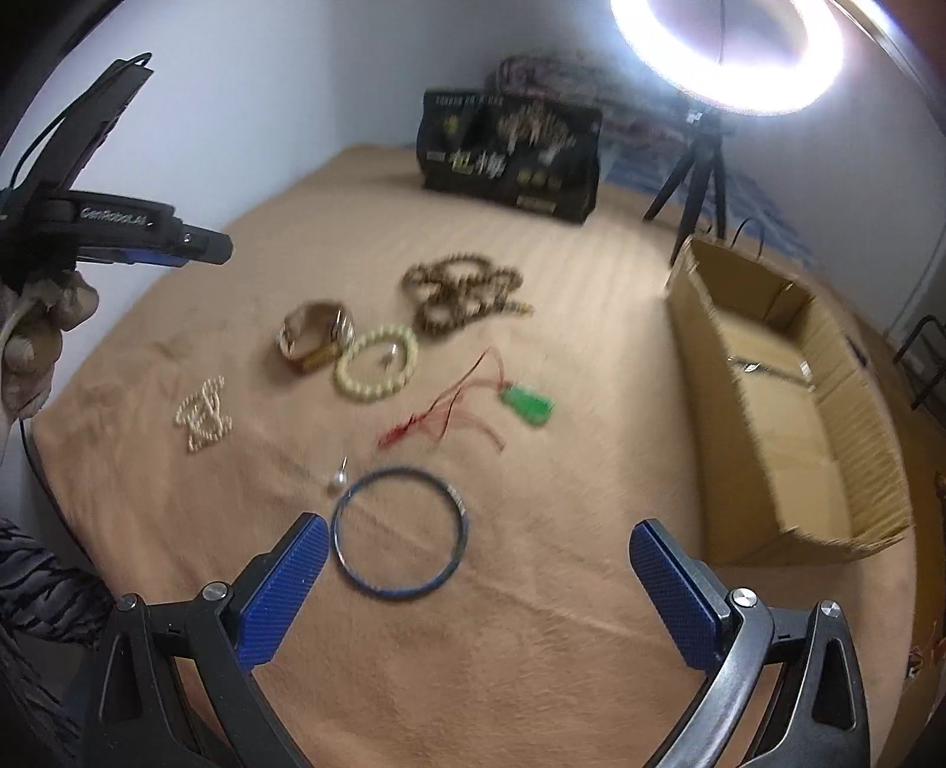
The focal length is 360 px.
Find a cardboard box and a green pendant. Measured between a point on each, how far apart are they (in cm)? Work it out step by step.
Cardboard box: pixel (737, 310), depth ≈ 28.5 cm
Green pendant: pixel (527, 403), depth ≈ 22.1 cm
Difference in the image plane ≈ 24.9 cm
Depth difference = 28.5 - 22.1 = 6.4 cm
Distance = √(difference in the image plane² + depth difference²) = √(24.9² + 6.4²) = 25.7 cm
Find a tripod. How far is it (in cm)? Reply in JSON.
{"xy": [704, 156], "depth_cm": 27.0}
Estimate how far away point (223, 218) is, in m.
0.405
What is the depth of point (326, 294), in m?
0.289
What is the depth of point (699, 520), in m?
0.175
